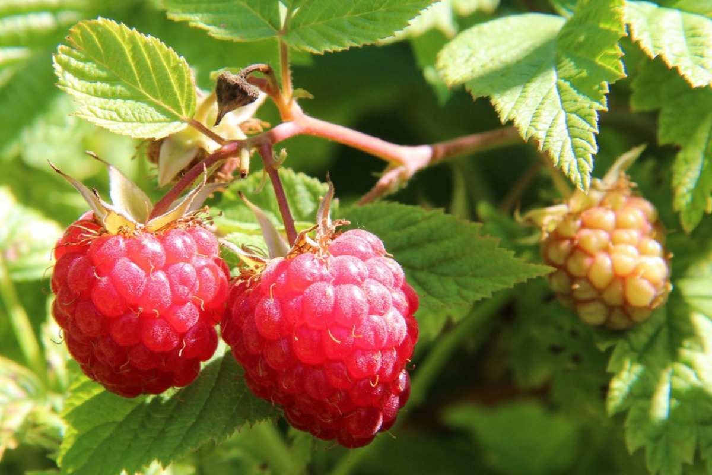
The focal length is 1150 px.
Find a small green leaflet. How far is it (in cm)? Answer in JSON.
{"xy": [442, 253], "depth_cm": 13.4}
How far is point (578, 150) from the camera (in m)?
0.12
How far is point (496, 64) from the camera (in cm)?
13.7
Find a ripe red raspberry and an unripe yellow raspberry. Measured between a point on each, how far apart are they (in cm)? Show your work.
Ripe red raspberry: pixel (327, 336), depth ≈ 11.2 cm
Unripe yellow raspberry: pixel (609, 257), depth ≈ 14.1 cm
Difference in the image plane ≈ 3.5 cm
Depth difference = 14.1 - 11.2 = 2.9 cm
Total distance = √(difference in the image plane² + depth difference²) = √(3.5² + 2.9²) = 4.5 cm
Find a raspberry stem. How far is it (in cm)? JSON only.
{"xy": [279, 192], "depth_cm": 12.1}
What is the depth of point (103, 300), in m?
0.11
